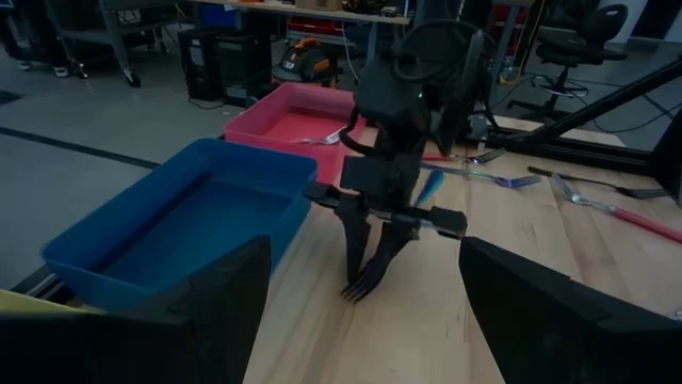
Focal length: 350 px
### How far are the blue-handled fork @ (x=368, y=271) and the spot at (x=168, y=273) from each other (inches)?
8.5 inches

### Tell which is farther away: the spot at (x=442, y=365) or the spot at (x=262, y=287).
The spot at (x=442, y=365)

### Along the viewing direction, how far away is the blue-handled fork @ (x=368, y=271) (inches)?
14.9 inches

